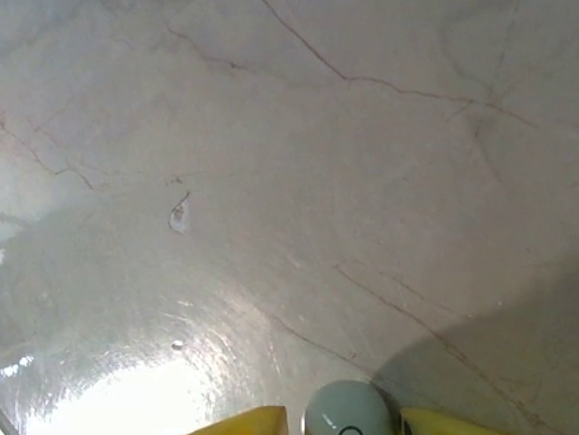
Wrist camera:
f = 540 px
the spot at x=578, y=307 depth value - 2.6 inches
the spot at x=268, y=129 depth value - 3.8 inches
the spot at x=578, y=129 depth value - 2.4 inches
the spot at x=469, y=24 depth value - 2.6 inches
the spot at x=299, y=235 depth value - 3.8 inches
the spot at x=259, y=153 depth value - 3.9 inches
